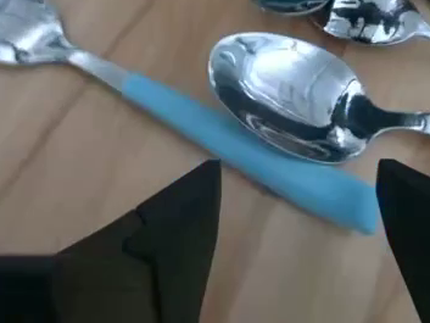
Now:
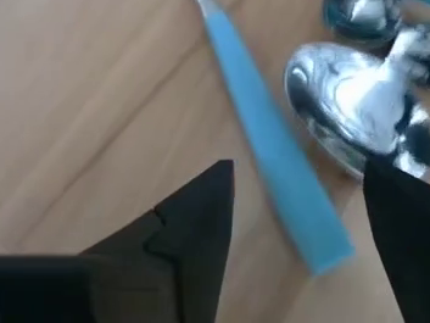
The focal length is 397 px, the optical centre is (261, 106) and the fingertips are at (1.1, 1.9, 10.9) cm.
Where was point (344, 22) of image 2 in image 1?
[273, 0]
